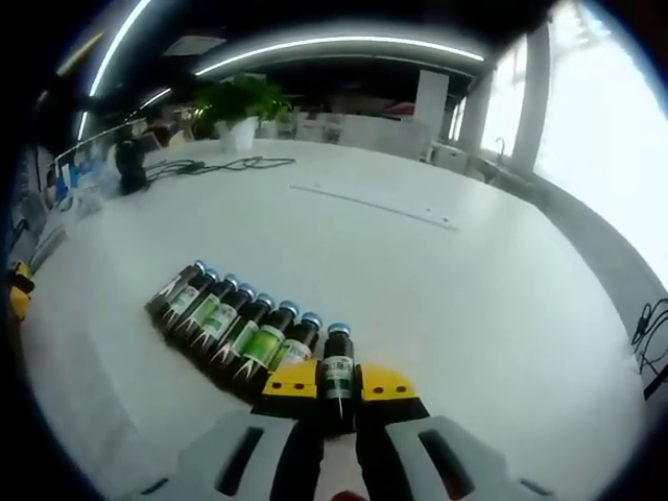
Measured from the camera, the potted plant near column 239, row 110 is 57 centimeters away.
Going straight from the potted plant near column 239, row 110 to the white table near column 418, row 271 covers 76 centimeters.
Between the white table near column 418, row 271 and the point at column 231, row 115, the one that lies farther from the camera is the point at column 231, row 115.
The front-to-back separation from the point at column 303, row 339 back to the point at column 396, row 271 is 9 centimeters.
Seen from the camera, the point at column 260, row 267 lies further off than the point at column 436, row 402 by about 9 centimeters.
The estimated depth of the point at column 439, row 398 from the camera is 11 centimeters.
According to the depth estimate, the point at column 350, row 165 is 56 centimeters from the camera.
